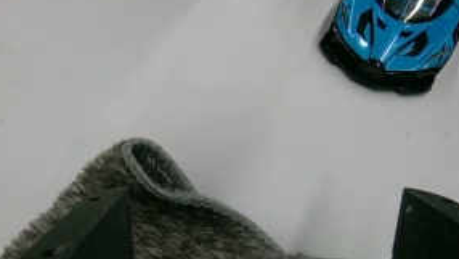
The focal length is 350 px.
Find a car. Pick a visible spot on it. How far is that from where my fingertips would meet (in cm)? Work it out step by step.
Where the fingertips would meet: at (262, 206), depth ≈ 11.4 cm
Car: at (389, 41), depth ≈ 18.5 cm
Forward = object depth - fingertip depth = 18.5 - 11.4 = 7.1 cm
Right of the fingertips ≈ 7.4 cm
Down from the fingertips ≈ -8.3 cm
Distance = √(forward² + right² + down²) = √(7.1² + 7.4² + (-8.3)²) = 13.2 cm
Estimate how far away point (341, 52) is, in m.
0.194
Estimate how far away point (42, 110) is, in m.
0.175
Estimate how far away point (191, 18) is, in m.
0.209
